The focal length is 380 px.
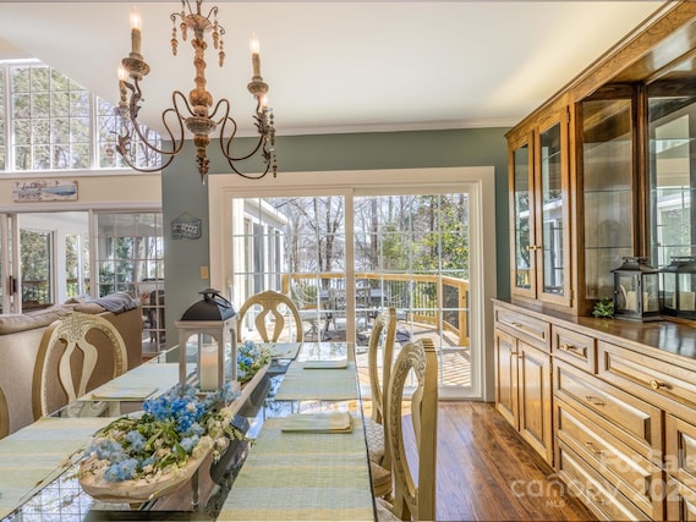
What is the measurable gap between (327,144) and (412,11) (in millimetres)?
1522

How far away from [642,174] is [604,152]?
0.23 m

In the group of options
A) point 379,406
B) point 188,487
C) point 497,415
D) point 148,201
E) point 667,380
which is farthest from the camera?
point 148,201

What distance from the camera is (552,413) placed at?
6.79 feet

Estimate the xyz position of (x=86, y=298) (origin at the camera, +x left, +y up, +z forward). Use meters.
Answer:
(2.75, -0.40, 3.90)

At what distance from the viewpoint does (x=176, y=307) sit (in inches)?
127

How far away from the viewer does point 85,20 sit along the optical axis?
1.74m

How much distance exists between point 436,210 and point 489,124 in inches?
32.0

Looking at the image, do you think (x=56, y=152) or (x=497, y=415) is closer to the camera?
(x=497, y=415)

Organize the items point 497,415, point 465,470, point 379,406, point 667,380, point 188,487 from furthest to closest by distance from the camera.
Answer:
point 497,415
point 465,470
point 379,406
point 667,380
point 188,487

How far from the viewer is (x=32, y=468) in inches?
41.0

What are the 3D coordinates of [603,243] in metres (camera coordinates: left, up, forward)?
(-1.39, 0.09, 2.12)

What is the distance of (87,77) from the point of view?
228 centimetres

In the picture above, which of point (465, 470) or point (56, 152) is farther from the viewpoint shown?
point (56, 152)

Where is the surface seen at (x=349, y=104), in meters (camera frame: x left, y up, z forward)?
(-0.01, 1.12, 2.72)

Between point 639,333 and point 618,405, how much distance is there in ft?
1.02

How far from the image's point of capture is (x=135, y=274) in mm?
4603

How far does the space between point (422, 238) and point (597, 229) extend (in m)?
1.33

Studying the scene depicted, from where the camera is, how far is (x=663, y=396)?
4.44 feet

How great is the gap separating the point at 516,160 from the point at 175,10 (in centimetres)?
230

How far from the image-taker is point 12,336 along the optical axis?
2.24m

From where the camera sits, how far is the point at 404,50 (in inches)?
80.4

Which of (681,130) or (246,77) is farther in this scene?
(246,77)
